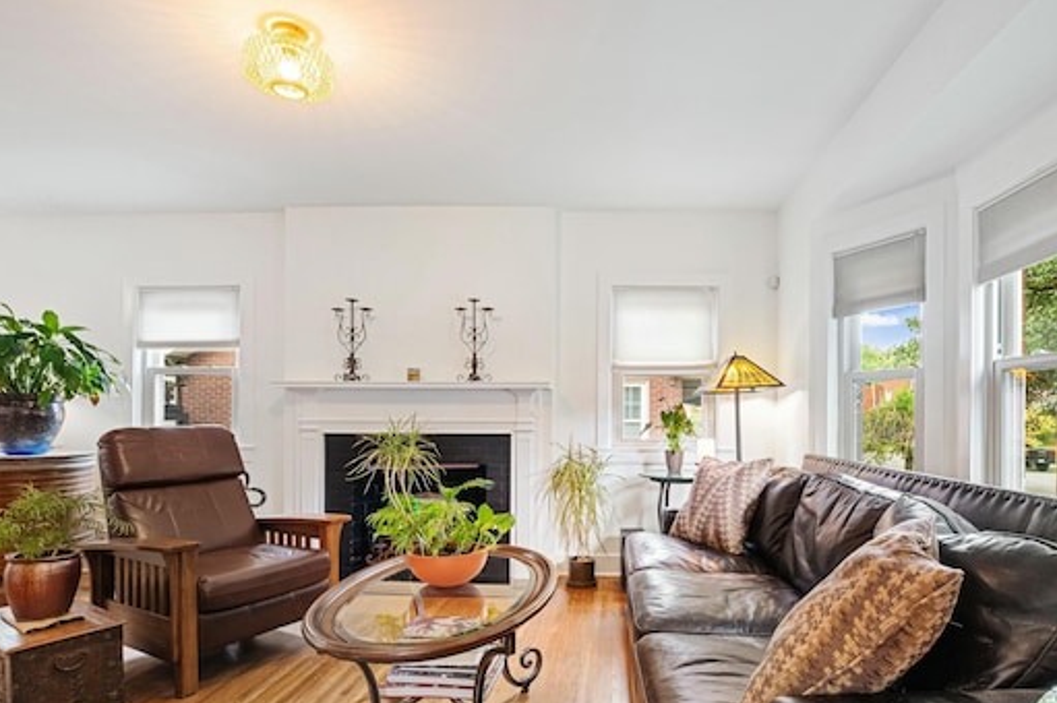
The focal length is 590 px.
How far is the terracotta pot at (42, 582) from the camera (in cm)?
211.3
